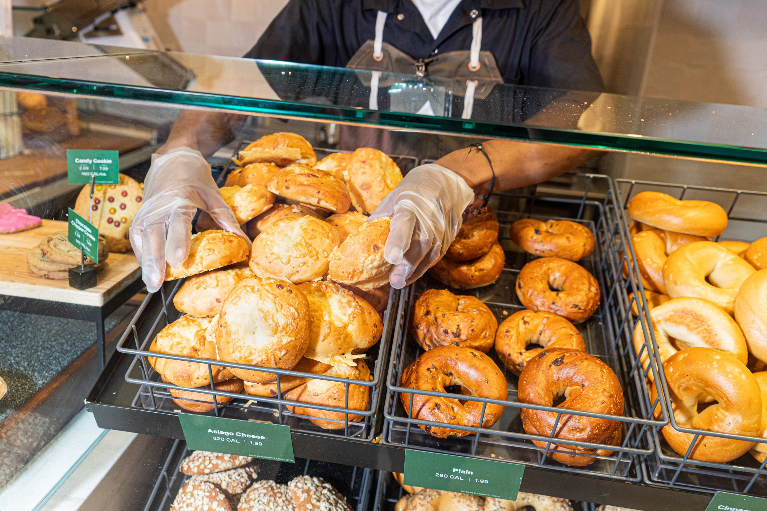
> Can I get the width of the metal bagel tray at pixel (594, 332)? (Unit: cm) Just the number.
31.9
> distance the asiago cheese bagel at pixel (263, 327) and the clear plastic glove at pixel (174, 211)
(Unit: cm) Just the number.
19.4
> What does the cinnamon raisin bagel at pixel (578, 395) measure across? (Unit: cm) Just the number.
11.4
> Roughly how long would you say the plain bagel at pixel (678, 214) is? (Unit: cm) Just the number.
12.8
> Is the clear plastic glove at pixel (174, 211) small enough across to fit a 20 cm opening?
Yes.
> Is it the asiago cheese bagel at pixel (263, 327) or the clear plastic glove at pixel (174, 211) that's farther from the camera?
clear plastic glove
